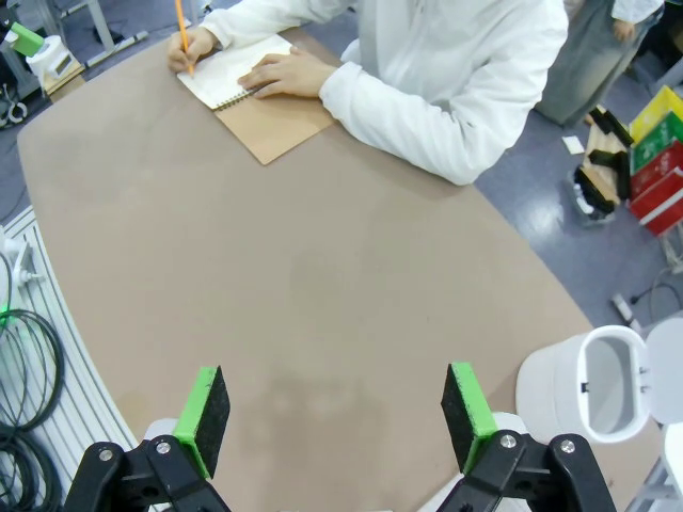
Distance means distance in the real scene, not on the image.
| line length the spot at [361, 284] to the spot at [32, 125] | 69.2 centimeters |
| the spot at [610, 477] z distance from camera | 42.5 centimeters |
| the spot at [549, 186] z-depth | 173.7 centimeters |
| the spot at [32, 125] depth (from camera) | 54.2 centimeters |
| depth to the spot at [461, 48] | 51.5 centimeters |
